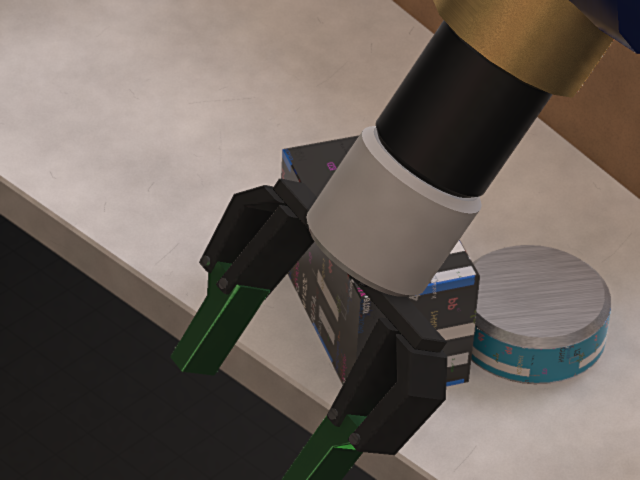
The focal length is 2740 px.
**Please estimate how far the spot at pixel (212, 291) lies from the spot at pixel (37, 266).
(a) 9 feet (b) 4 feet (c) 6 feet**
c

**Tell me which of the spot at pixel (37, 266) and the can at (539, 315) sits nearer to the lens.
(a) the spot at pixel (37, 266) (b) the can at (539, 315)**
b

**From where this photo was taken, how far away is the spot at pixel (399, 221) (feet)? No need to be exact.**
3 feet

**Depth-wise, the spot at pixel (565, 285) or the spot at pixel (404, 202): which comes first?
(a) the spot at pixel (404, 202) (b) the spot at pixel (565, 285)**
a

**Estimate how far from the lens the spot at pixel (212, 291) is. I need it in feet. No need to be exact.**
4 feet

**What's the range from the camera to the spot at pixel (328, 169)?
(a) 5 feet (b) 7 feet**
a

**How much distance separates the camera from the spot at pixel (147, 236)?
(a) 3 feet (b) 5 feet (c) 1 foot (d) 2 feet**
b

